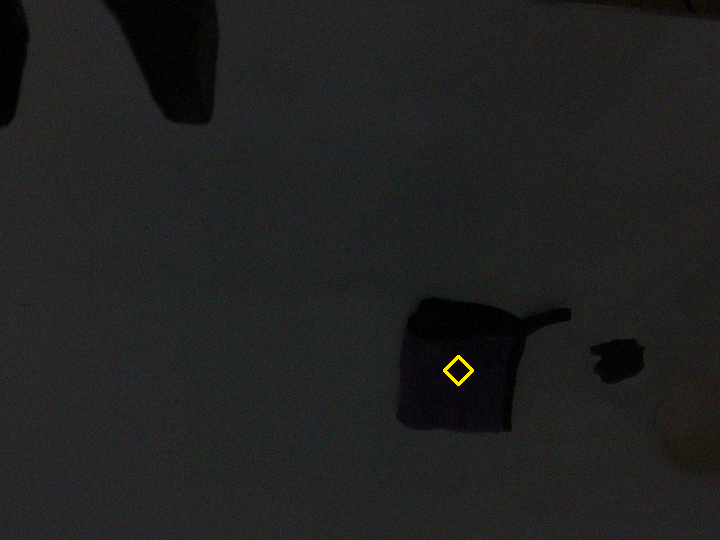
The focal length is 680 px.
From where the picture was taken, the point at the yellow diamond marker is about 0.560m away.
